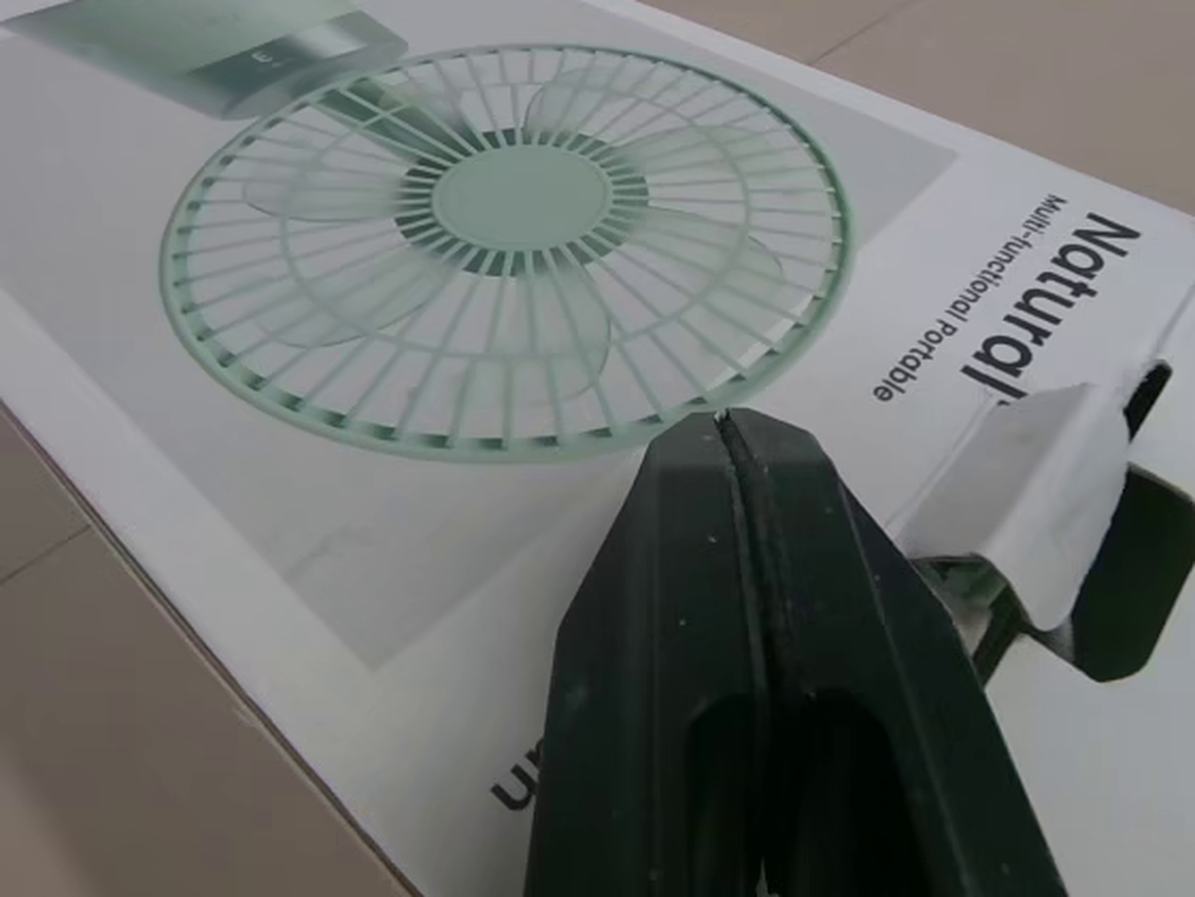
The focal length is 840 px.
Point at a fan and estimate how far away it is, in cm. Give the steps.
Position in the image: (494, 254)
Edges: (162, 254), (849, 254)
Apparent span = 849 - 162 = 687 px
Actual span ≈ 11.3 cm
Distance = focal length × actual span / apparent span = 840 × 11.3 / 687 = 13.8 cm
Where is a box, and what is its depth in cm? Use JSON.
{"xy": [394, 222], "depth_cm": 14.3}
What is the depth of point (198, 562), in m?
0.10
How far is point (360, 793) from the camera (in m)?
0.08
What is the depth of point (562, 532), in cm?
10.3
